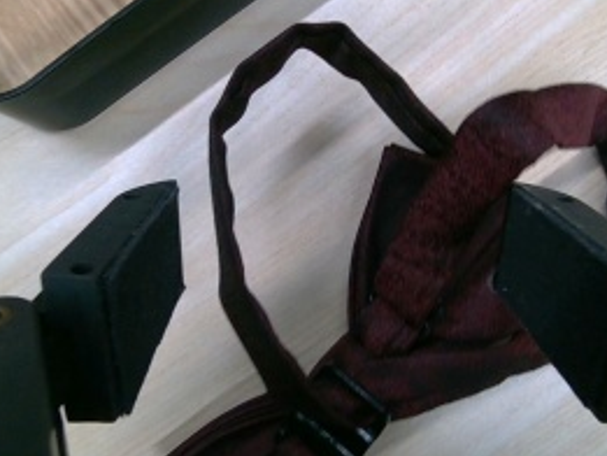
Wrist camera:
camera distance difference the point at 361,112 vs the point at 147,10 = 2.1 centimetres
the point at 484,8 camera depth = 14.4 centimetres
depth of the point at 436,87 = 14.3 centimetres
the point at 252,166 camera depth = 14.4 centimetres
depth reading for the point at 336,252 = 14.0 centimetres
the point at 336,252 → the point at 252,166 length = 3.4 centimetres
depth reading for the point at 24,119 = 13.6 centimetres
